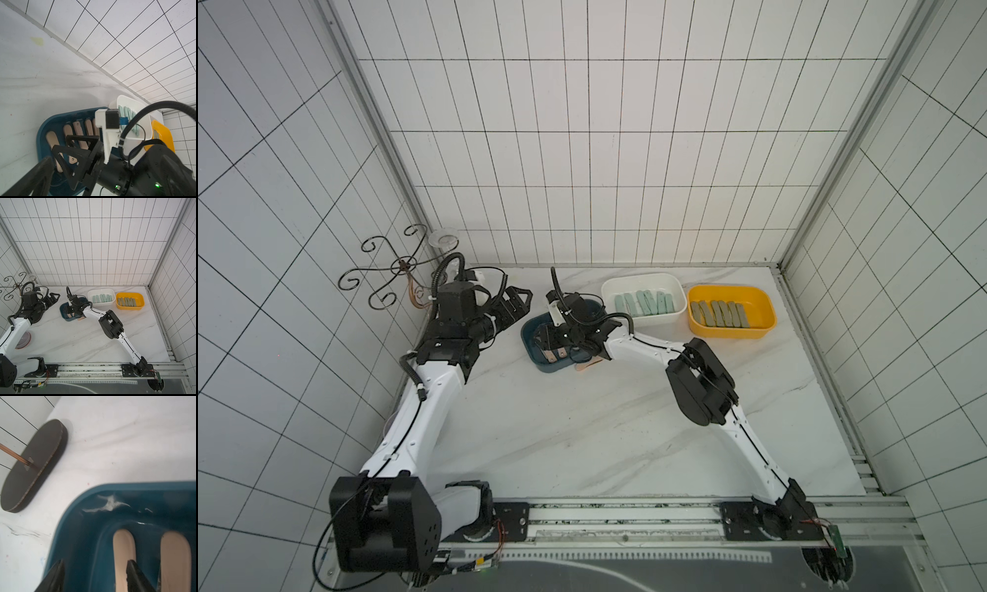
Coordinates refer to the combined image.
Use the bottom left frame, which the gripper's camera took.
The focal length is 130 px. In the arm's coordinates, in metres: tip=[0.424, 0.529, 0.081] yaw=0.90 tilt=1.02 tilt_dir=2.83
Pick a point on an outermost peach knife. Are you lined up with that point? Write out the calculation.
Outermost peach knife: pixel (123, 547)
Where the gripper would land if it went straight down: (118, 566)
Gap right in the image ≈ 0.008 m
Gap up in the image ≈ 0.016 m
Image right, in the arm's axes = (cos(yaw), sin(yaw)) = (cos(0.90), sin(0.90)) = (0.622, 0.783)
Image up, in the arm's axes = (-sin(yaw), cos(yaw)) = (-0.783, 0.622)
Move = gap right · image right + gap up · image up = 0.008 · (0.622, 0.783) + 0.016 · (-0.783, 0.622) = (-0.008, 0.016) m
Goal = tip + move = (0.424, 0.529) + (-0.008, 0.016) = (0.416, 0.545) m
Length of the move = √((-0.008)² + 0.016²) = 0.018 m
Lined up (within 0.02 m)? 0.018 < 0.02, so yes
